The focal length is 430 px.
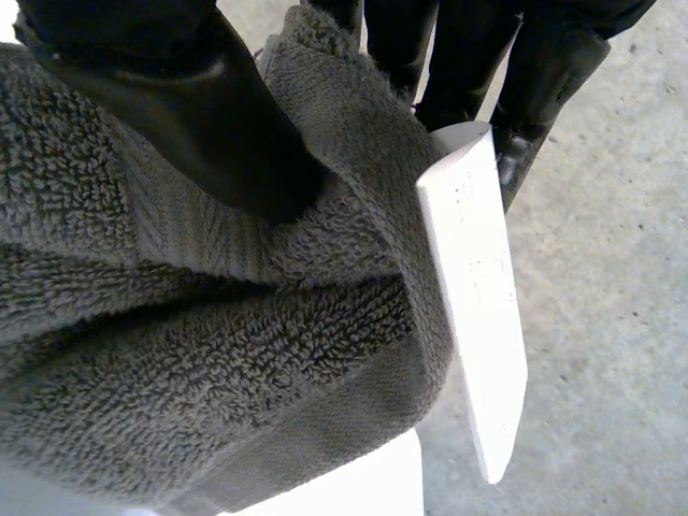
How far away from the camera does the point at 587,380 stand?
2.177 feet

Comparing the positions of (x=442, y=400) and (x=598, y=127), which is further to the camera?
(x=442, y=400)

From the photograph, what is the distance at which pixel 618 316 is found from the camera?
0.641 meters

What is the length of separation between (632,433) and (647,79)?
0.537 m

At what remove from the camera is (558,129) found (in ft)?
1.999

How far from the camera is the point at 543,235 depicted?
638 mm

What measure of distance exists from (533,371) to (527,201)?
0.271 m

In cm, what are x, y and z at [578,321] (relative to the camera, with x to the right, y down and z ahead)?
(36.9, 10.5, 65.1)

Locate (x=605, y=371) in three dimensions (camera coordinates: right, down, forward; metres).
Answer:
(0.416, 0.183, 0.658)

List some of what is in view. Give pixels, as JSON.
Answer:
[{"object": "white label", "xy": [478, 312]}]

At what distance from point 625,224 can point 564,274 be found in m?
0.111

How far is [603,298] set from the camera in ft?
2.101

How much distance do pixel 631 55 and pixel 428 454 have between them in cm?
68.5

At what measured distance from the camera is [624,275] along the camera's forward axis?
0.631 metres

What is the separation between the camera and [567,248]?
63.6cm

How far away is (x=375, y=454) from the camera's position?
53.5 centimetres
